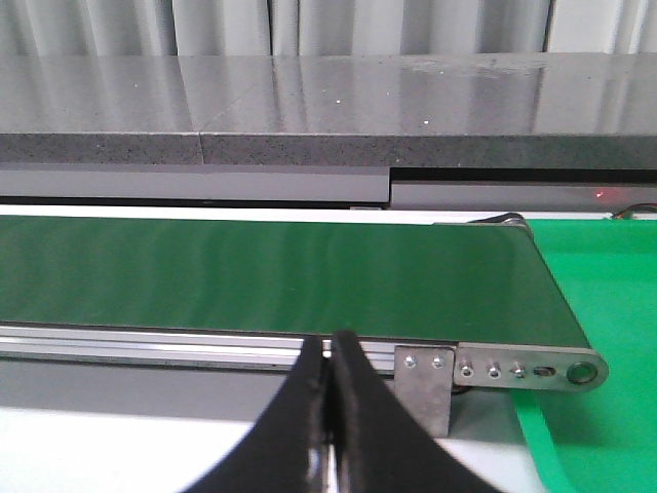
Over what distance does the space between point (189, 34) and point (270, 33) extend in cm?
19.0

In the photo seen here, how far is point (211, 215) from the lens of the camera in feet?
2.011

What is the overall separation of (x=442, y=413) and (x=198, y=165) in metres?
0.419

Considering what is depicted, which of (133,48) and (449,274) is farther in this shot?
(133,48)

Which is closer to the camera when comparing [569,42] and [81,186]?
[81,186]

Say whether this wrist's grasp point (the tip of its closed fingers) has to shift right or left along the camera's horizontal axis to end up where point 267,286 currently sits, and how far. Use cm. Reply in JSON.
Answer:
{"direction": "left", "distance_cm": 4.3}

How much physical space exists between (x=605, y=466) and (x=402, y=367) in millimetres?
128

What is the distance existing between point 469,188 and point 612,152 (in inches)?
5.92

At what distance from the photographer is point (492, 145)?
55.5 centimetres

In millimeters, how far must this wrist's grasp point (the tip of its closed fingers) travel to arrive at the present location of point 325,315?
197

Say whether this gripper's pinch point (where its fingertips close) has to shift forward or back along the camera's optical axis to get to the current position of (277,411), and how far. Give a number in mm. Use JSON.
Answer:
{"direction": "back", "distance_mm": 35}

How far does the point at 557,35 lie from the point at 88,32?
107.4cm

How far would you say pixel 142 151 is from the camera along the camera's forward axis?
0.598 meters

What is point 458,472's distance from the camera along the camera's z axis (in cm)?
6.4

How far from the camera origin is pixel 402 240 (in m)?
0.396

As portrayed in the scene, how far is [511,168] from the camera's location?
0.592 metres

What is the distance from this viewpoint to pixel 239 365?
12.14 inches

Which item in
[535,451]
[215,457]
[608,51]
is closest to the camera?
[535,451]

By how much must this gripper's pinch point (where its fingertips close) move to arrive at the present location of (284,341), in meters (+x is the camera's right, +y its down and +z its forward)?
(-0.027, 0.031, 0.181)

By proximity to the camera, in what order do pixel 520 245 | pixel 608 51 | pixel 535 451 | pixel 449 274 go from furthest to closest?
pixel 608 51
pixel 520 245
pixel 449 274
pixel 535 451

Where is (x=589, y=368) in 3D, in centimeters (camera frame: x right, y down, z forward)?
(14.4, 7.3, 27.9)

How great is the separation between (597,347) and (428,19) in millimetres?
937

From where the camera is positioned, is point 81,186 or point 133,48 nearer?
point 81,186

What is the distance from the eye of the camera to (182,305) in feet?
1.068

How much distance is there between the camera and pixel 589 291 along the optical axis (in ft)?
1.470

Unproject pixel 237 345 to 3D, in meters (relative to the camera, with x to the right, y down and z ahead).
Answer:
(-0.052, 0.066, 0.302)

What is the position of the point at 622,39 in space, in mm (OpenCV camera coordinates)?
(617, -405, 1058)
